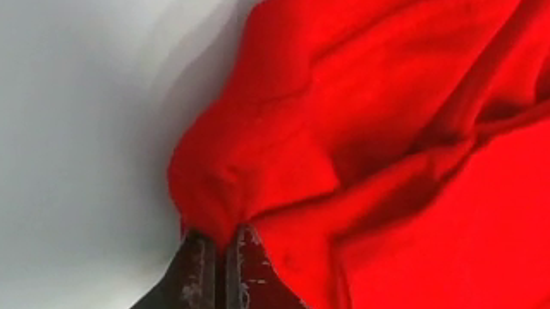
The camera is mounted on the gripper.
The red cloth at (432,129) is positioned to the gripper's right.
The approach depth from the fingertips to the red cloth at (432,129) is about 44 millimetres.
